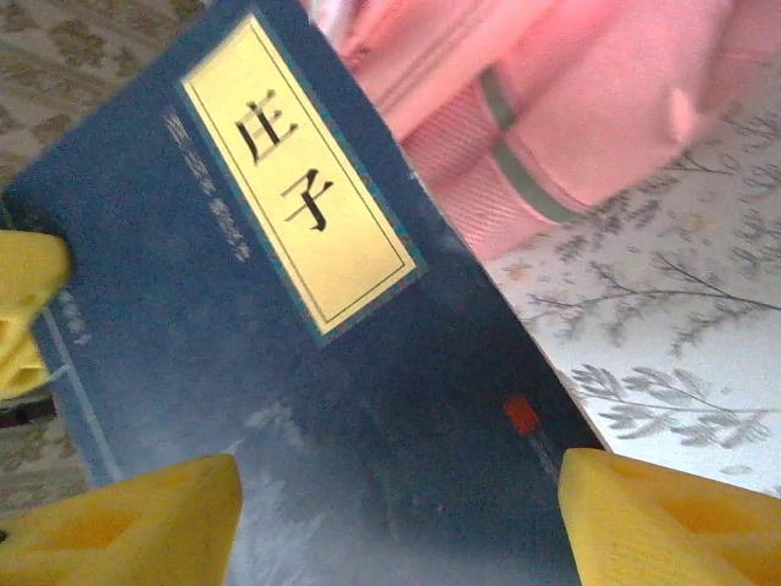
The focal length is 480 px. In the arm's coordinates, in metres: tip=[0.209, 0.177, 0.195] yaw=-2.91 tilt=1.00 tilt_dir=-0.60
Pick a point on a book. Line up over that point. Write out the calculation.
Book: at (275, 305)
Where the gripper would land: (466, 464)
Error right in the picture ~ -0.041 m
Error up in the picture ~ 0.039 m
Picture right, in the arm's axes = (cos(yaw), sin(yaw)) = (cos(-2.91), sin(-2.91)) = (-0.973, -0.230)
Picture up, in the arm's axes = (-sin(yaw), cos(yaw)) = (0.230, -0.973)
Move = error right * picture right + error up * picture up = -0.041 * (-0.973, -0.230) + 0.039 * (0.230, -0.973) = (0.049, -0.029) m
New position = tip + move = (0.209, 0.177) + (0.049, -0.029) = (0.258, 0.148) m
Distance to move = sqrt(0.049**2 + (-0.029)**2) = 0.057 m
Lined up already (within 0.02 m)? 0.057 >= 0.02, so no
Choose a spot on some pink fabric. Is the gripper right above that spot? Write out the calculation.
Pink fabric: at (608, 86)
Where the gripper would land: (466, 464)
Error right in the picture ~ 0.016 m
Error up in the picture ~ 0.127 m
Picture right, in the arm's axes = (cos(yaw), sin(yaw)) = (cos(-2.91), sin(-2.91)) = (-0.973, -0.230)
Picture up, in the arm's axes = (-sin(yaw), cos(yaw)) = (0.230, -0.973)
Move = error right * picture right + error up * picture up = 0.016 * (-0.973, -0.230) + 0.127 * (0.230, -0.973) = (0.014, -0.127) m
New position = tip + move = (0.209, 0.177) + (0.014, -0.127) = (0.223, 0.050) m
Distance to move = sqrt(0.014**2 + (-0.127)**2) = 0.128 m
Lined up (within 0.02 m)? 0.128 >= 0.02, so no
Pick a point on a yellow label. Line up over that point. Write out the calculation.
Yellow label: at (343, 255)
Where the gripper would land: (466, 464)
Error right in the picture ~ -0.022 m
Error up in the picture ~ 0.050 m
Picture right, in the arm's axes = (cos(yaw), sin(yaw)) = (cos(-2.91), sin(-2.91)) = (-0.973, -0.230)
Picture up, in the arm's axes = (-sin(yaw), cos(yaw)) = (0.230, -0.973)
Move = error right * picture right + error up * picture up = -0.022 * (-0.973, -0.230) + 0.050 * (0.230, -0.973) = (0.033, -0.044) m
New position = tip + move = (0.209, 0.177) + (0.033, -0.044) = (0.242, 0.133) m
Distance to move = sqrt(0.033**2 + (-0.044)**2) = 0.055 m
Lined up already (within 0.02 m)? 0.055 >= 0.02, so no
